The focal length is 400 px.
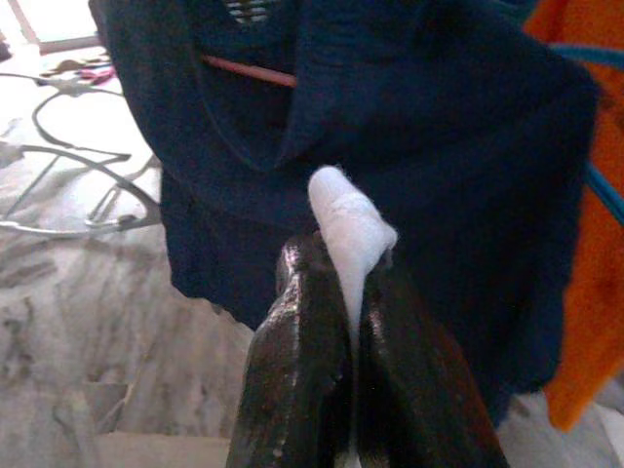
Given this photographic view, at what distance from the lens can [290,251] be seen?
0.259ft

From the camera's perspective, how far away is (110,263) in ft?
3.329

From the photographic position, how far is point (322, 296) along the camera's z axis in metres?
0.065

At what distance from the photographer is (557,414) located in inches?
26.91

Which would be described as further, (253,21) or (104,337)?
(104,337)

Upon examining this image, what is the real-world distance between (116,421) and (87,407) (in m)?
0.073

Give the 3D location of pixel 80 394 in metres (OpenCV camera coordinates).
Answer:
(-0.466, 0.317, 0.779)

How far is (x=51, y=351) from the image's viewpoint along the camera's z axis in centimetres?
84.6

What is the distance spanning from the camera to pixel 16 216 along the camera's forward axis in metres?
1.163

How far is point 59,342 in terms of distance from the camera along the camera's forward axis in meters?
0.859

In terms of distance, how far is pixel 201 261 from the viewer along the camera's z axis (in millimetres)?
477

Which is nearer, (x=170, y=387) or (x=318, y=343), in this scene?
(x=318, y=343)

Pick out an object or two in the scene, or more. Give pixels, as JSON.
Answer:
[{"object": "pinkish hanger", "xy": [250, 71]}]

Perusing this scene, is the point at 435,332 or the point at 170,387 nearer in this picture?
the point at 435,332

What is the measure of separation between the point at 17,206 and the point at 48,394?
68.3cm

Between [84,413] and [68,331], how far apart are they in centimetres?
21.0

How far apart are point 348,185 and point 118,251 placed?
110.1 cm

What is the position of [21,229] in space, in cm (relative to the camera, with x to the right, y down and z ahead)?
(-82.6, -1.2, 110.4)
